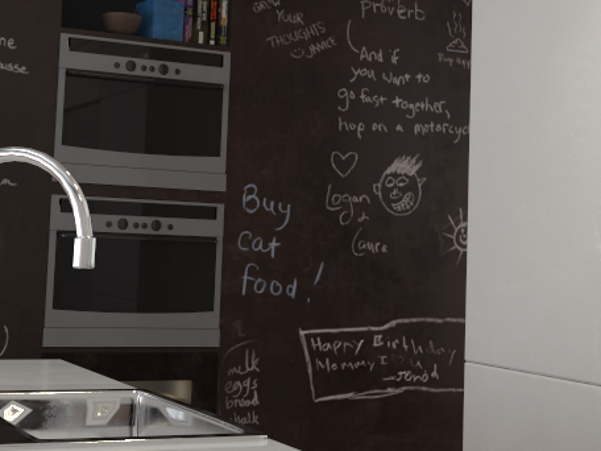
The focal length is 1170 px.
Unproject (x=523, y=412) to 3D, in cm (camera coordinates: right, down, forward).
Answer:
(49, 41, 267)

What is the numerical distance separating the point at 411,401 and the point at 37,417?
2.41 metres

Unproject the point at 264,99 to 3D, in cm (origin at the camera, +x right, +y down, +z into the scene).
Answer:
(-12, -42, 391)

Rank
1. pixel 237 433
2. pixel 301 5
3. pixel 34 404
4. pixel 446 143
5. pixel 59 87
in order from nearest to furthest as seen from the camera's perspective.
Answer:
pixel 237 433
pixel 34 404
pixel 59 87
pixel 301 5
pixel 446 143

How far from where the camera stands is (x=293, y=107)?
3.96 m

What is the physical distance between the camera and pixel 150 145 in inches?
146

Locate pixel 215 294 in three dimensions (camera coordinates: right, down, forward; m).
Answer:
(-0.28, 0.22, 3.82)

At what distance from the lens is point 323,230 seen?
4015 millimetres

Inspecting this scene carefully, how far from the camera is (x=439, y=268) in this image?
4.23 meters

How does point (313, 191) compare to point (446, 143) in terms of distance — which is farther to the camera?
point (446, 143)

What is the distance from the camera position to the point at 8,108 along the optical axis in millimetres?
3503

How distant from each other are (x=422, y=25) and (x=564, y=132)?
5.64ft

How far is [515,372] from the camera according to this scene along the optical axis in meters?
2.70

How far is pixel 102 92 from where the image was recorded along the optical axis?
11.9 feet

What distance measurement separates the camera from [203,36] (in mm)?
3829

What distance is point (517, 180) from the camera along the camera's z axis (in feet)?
8.89

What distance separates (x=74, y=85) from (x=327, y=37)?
0.93 m

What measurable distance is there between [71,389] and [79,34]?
6.10ft

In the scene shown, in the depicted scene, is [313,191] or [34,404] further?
[313,191]

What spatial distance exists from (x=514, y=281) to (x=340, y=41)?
158cm

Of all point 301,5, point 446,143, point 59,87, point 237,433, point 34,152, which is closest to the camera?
point 237,433

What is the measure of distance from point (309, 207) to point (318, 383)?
59cm
